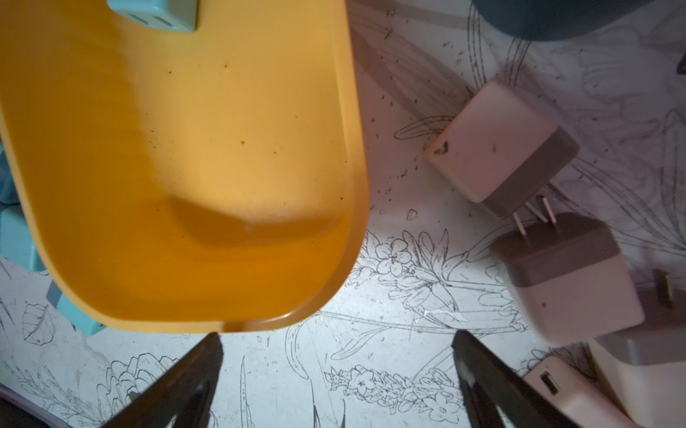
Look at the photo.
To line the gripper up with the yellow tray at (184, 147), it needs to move 106 mm left.
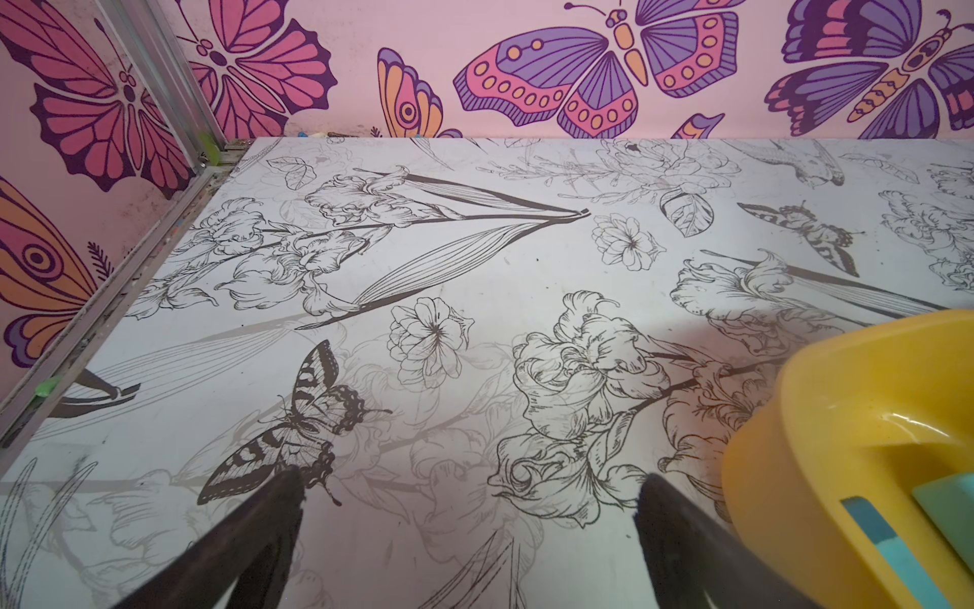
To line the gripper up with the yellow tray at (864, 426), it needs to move 206 mm right.
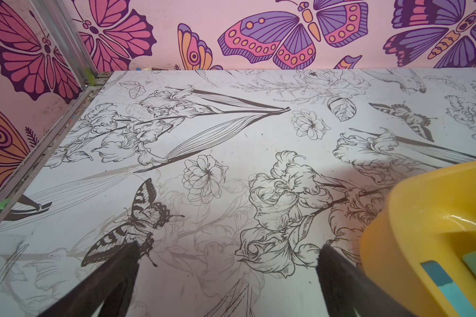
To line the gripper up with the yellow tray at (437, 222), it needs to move 204 mm right.
